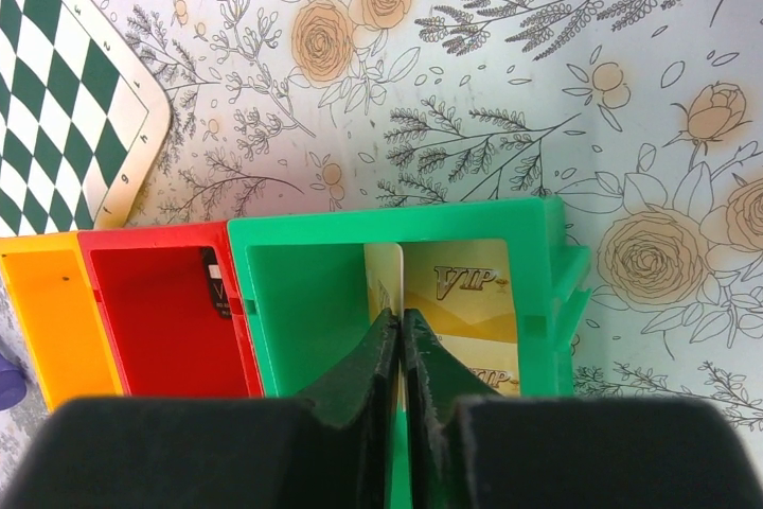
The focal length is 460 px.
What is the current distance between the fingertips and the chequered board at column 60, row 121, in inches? 14.6 in
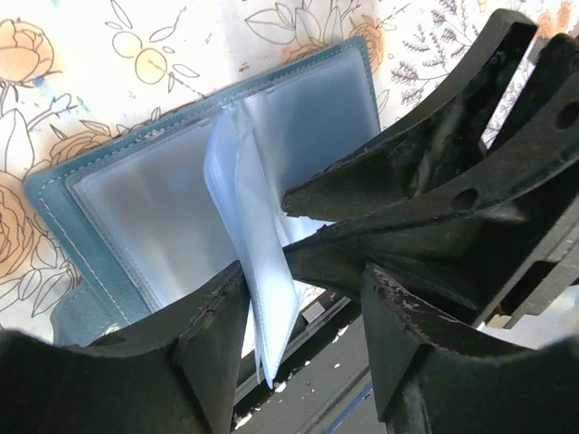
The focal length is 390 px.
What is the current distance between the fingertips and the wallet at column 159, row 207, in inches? 2.5 in
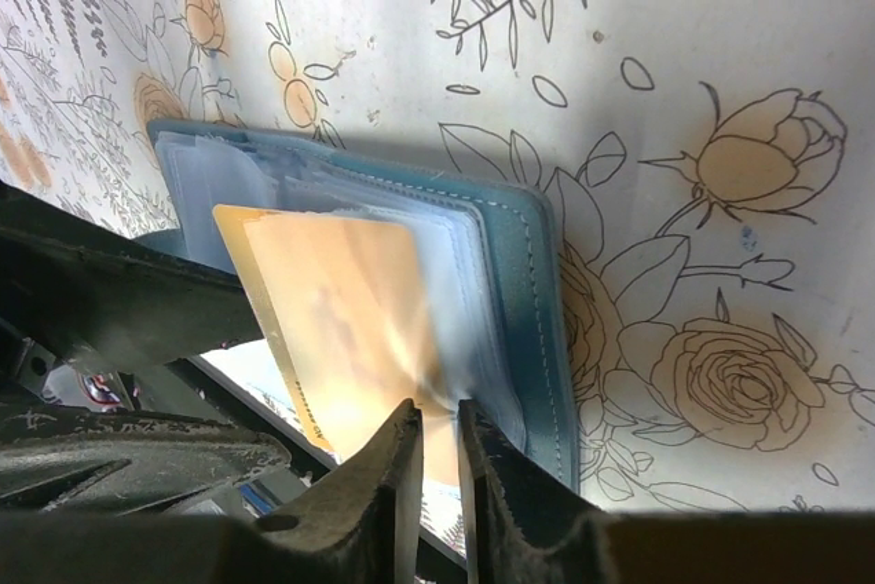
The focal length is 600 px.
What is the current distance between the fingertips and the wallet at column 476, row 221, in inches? 2.2 in
